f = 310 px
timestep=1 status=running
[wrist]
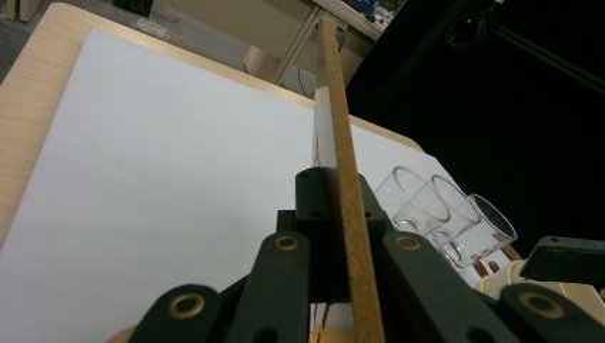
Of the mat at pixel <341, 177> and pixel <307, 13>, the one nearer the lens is the mat at pixel <341, 177>.
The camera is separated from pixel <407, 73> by 63 inches.
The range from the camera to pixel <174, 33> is 82 inches.
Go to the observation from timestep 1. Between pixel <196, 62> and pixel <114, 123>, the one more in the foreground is pixel <114, 123>.
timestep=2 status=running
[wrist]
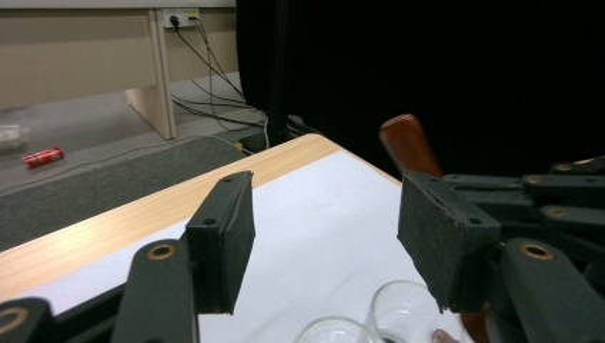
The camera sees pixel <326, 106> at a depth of 59 inches.
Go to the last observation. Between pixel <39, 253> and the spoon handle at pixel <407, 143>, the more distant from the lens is pixel <39, 253>.
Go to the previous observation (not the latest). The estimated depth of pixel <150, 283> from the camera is 8 inches.
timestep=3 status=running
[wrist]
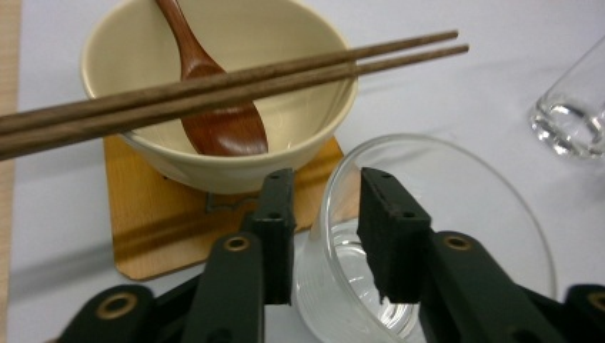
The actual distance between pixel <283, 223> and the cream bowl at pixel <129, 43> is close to 5 inches.
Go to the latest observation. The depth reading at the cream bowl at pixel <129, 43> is 6 inches.
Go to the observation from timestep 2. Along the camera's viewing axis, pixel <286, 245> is 15 inches out.
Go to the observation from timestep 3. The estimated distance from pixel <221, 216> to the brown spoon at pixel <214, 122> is 2 inches.
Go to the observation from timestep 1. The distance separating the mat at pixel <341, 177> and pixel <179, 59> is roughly 18 inches.
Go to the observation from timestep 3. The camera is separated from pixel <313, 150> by 5 inches.
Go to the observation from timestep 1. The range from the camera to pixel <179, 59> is 18 inches.
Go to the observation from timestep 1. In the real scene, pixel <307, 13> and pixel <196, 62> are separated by 54 inches, point to point.
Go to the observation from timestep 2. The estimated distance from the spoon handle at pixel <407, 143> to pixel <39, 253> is 17 inches.
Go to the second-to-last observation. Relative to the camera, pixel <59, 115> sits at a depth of 72 inches.
